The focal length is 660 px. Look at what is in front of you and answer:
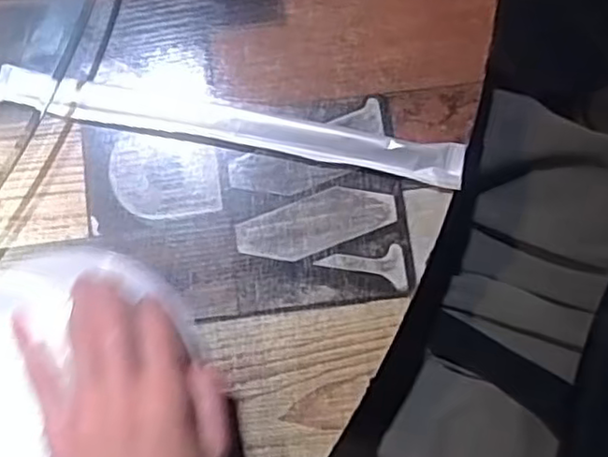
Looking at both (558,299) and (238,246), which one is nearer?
(238,246)

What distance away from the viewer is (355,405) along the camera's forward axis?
1.381ft

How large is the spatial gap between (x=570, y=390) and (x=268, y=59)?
1.055 ft

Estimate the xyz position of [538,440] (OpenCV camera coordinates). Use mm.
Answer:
(173, 157, 513)

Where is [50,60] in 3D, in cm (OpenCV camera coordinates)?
(-17.1, -11.4, 43.2)

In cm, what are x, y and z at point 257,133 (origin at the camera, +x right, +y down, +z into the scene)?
(-3.1, -6.3, 43.2)

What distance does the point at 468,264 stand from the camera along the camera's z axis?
580mm

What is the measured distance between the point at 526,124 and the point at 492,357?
19.3 centimetres

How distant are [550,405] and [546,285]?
9.6 centimetres

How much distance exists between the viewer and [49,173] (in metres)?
0.427

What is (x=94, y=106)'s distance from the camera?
0.430 metres

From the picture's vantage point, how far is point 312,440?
1.369ft

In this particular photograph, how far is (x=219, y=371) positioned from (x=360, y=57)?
0.748ft

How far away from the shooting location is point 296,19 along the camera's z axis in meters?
0.450

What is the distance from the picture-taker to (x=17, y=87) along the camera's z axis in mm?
426

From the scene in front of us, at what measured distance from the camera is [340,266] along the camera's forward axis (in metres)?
0.430

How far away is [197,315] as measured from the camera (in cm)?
41.8

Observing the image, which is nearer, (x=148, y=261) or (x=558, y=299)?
(x=148, y=261)

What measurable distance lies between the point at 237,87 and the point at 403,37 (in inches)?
4.69

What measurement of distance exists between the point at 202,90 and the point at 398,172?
0.464 ft

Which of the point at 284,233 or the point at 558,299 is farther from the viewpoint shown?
the point at 558,299
